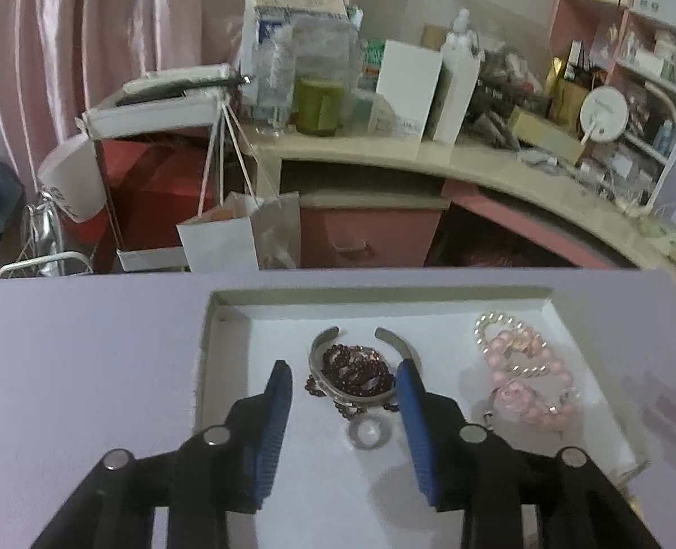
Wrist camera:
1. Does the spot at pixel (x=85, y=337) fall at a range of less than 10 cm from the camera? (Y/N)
N
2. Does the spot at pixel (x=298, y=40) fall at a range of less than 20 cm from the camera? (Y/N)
N
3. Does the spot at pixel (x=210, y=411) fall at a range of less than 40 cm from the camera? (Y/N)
Y
